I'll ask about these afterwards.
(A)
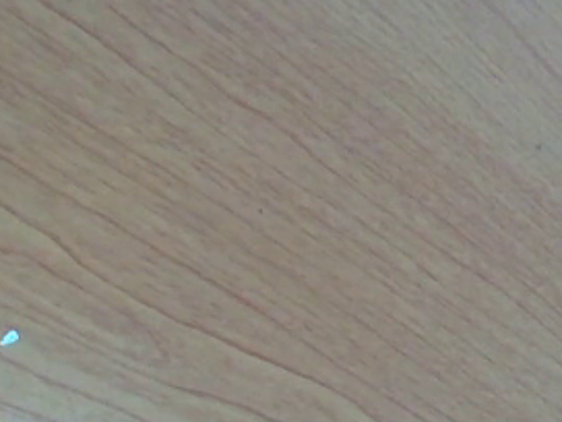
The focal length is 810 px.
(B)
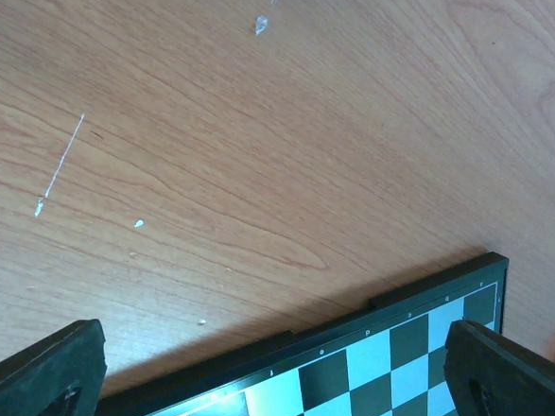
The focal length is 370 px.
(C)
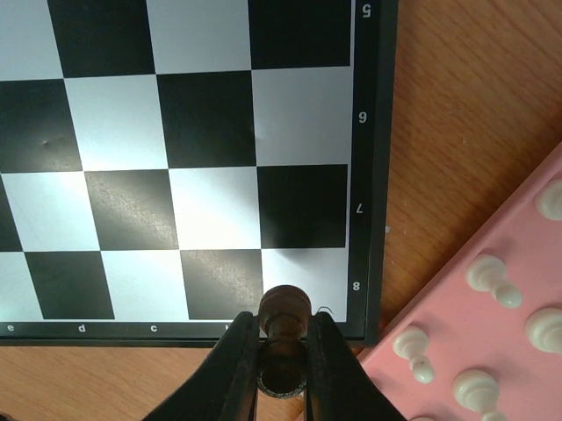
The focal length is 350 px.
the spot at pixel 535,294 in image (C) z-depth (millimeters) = 144
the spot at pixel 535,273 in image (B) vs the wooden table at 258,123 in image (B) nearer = wooden table at 258,123 in image (B)
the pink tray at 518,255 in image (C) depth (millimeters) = 139
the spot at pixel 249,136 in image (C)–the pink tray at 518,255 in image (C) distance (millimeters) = 118
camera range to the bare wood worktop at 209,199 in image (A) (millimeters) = 179
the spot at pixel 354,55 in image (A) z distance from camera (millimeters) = 190
